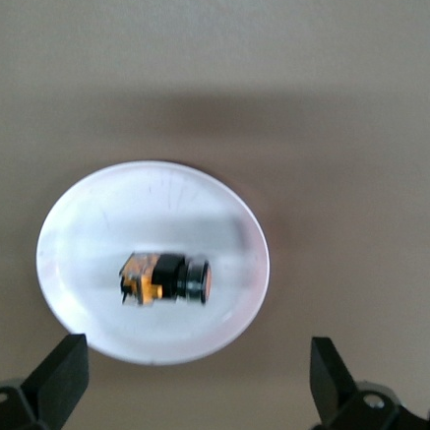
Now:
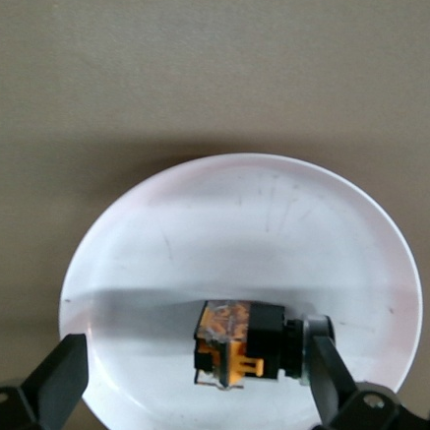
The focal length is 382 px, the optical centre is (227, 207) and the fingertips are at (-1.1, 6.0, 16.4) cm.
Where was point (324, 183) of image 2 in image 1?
[202, 178]
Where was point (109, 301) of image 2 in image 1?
[70, 254]
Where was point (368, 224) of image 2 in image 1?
[234, 204]
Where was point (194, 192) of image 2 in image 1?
[119, 184]
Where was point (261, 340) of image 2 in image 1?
[160, 276]
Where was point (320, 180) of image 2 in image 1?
[199, 177]
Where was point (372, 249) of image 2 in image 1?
[237, 218]
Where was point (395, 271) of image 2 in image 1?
[250, 232]
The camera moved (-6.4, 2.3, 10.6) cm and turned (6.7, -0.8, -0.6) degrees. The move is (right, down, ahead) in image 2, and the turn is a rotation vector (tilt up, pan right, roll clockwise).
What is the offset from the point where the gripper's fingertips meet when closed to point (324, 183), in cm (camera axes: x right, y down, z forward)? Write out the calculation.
Same point in image 1: (202, 178)
Lens distortion: small
Corrected for the turn = (202, 178) rotated by (-6.7, 0.8, 0.6) degrees = (207, 223)
Parallax in x = 207 - 324 = -117 px
Pixels from centre = 207 - 227 = -20 px
Depth = (focal length · move right - pixels from centre · move ahead) / parallax = (382 · (-6.4) - (-20) · 10.6) / (-117) = (-2444.8 - (-212)) / (-117) = -2232.8 / (-117) = 19.1 cm
Right of the camera = (x - centre x) · depth / focal length = (324 - 227) · 19.1 / 382 = 4.9 cm
Down from the camera = (y - centre y) · depth / focal length = (183 - 207) · 19.1 / 382 = -1.2 cm
From the fingertips = (right, down, depth) - fingertips = (4.9, -1.2, 19.1) - (-1.1, 6.0, 16.4) = (6.0, -7.2, 2.7) cm
Between the fingers? no
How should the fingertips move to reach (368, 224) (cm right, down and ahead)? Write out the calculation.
Same point in image 1: (234, 204)
Lens distortion: small
Corrected for the turn = (234, 204) rotated by (-6.7, 0.8, 0.6) degrees = (239, 249)
Parallax in x = 239 - 368 = -129 px
Pixels from centre = 239 - 227 = 12 px
Depth = (focal length · move right - pixels from centre · move ahead) / parallax = (382 · (-6.4) - 12 · 10.6) / (-129) = (-2444.8 - 127.2) / (-129) = -2572 / (-129) = 19.9 cm
Right of the camera = (x - centre x) · depth / focal length = (368 - 227) · 19.9 / 382 = 7.3 cm
Down from the camera = (y - centre y) · depth / focal length = (224 - 207) · 19.9 / 382 = 0.9 cm
From the fingertips = (right, down, depth) - fingertips = (7.3, 0.9, 19.9) - (-1.1, 6.0, 16.4) = (8.4, -5.1, 3.5) cm
Between the fingers? no
